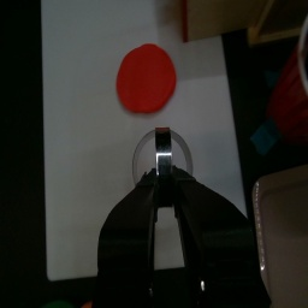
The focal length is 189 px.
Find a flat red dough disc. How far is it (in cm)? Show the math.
Pixel: (147, 78)
Endpoints: (117, 78), (176, 78)
Span in pixels = 176 - 117 = 59 px
Physical span ≈ 8.0 cm
Distance = focal length · physical span / span in pixels = 189 · 8.0 / 59 = 25.6 cm
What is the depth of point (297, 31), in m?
0.240
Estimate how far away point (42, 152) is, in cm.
27.1
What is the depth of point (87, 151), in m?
0.261
